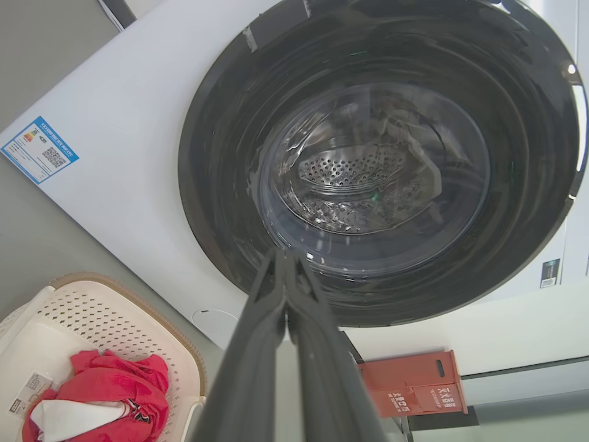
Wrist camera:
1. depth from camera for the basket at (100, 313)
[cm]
40.6 cm.
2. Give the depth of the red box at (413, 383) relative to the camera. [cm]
126.8 cm.
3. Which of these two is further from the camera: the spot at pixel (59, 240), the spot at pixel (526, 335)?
The spot at pixel (526, 335).
